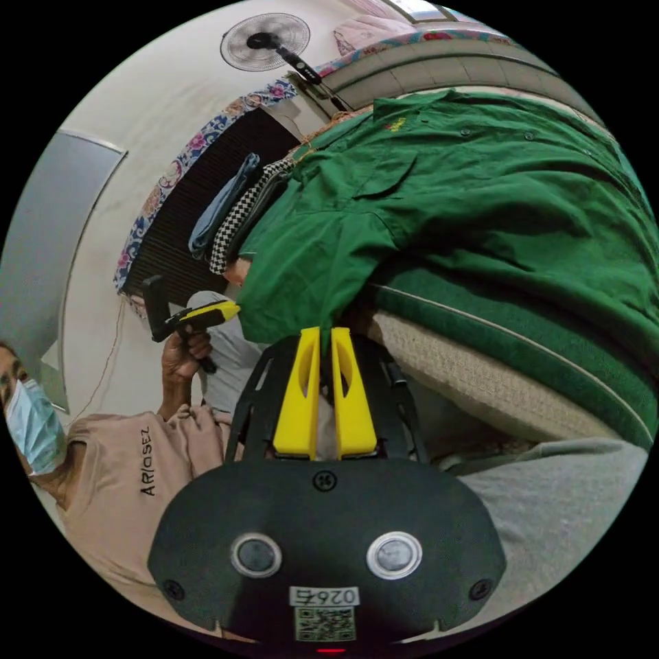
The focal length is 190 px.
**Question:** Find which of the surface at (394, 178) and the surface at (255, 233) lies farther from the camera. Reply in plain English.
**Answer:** Of the pair the surface at (394, 178) and the surface at (255, 233), the one farther out is the surface at (255, 233).

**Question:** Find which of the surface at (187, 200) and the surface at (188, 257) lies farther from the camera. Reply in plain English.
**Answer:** Of the pair the surface at (187, 200) and the surface at (188, 257), the one farther out is the surface at (188, 257).

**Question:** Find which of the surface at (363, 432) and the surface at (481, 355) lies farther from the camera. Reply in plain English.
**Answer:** Of the pair the surface at (363, 432) and the surface at (481, 355), the one farther out is the surface at (481, 355).

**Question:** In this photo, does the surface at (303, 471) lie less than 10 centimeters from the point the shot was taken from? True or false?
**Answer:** true

